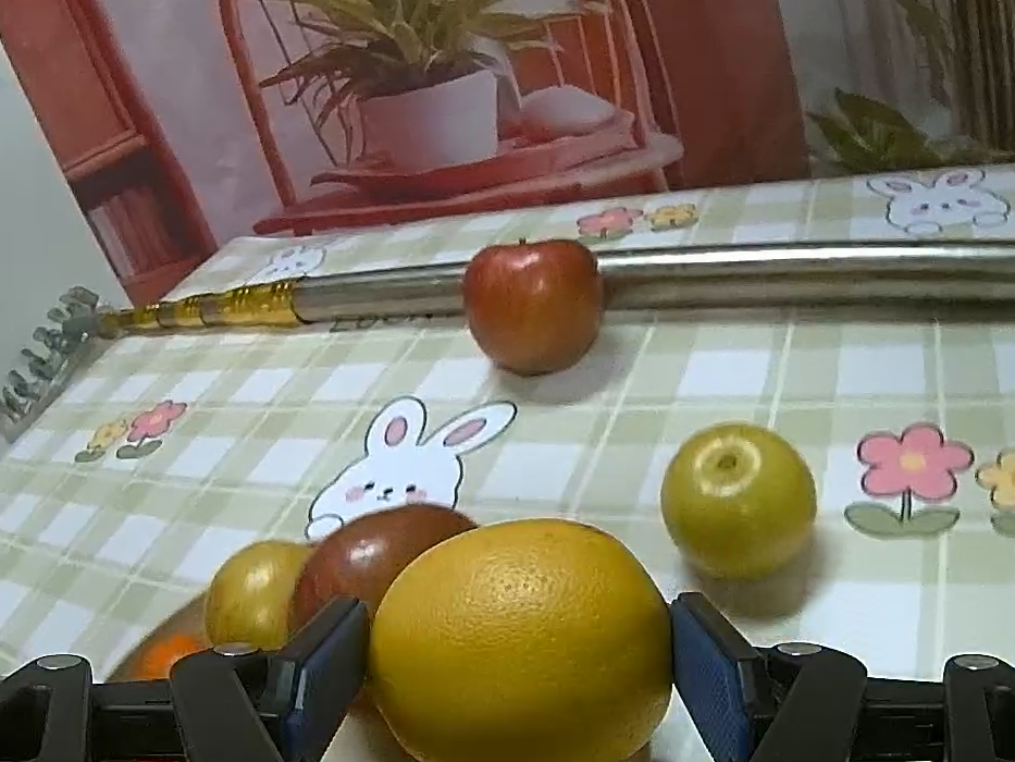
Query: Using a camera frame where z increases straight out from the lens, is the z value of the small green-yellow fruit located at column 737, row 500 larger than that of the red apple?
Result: no
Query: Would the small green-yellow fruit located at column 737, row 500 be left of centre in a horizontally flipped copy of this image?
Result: yes
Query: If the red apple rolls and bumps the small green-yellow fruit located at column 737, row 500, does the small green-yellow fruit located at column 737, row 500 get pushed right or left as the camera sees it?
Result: right
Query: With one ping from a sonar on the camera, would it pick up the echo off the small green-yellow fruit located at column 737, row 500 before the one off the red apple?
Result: yes
